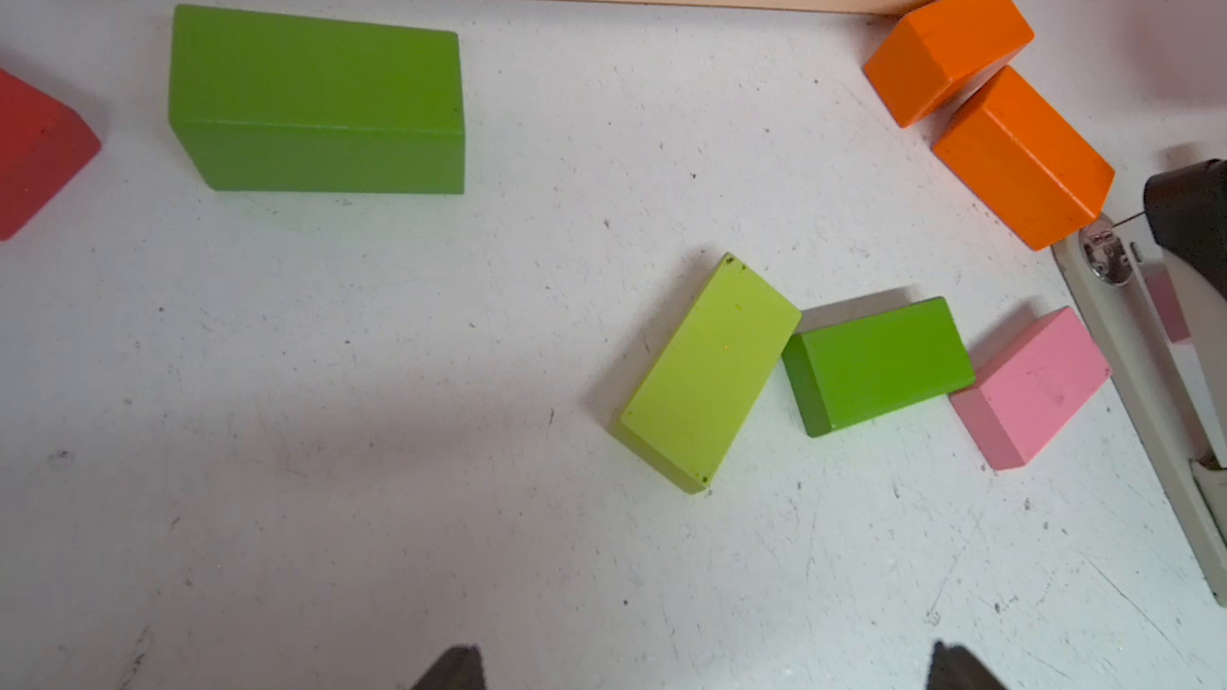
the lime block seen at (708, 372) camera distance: 177mm.
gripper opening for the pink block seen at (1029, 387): 32mm.
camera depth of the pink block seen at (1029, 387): 217mm.
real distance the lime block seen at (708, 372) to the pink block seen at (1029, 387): 116mm.
